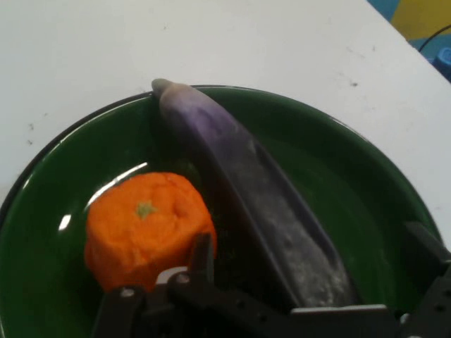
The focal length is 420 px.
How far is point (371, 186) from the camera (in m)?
0.257
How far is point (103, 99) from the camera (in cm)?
30.6
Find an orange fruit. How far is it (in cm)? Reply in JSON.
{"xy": [149, 236], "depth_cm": 18.4}
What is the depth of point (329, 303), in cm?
18.2
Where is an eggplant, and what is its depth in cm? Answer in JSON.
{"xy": [246, 191], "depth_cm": 20.5}
